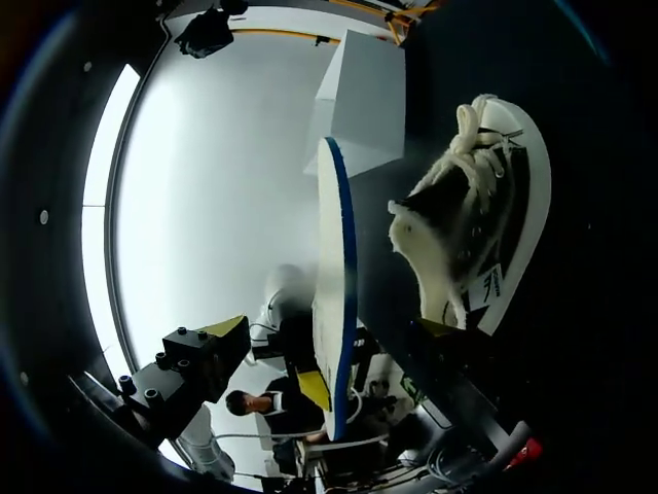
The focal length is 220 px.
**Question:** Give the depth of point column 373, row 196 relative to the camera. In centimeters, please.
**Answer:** Its depth is about 47.8 centimeters.

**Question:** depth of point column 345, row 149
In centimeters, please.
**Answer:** The depth is 38.4 centimeters.

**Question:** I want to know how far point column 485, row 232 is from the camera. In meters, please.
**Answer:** 0.124 meters or so.

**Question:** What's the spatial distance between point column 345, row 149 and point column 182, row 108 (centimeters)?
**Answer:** I'd say 172.8 centimeters.

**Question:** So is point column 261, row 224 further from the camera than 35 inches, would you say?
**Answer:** yes

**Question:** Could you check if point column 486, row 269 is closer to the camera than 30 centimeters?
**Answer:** yes

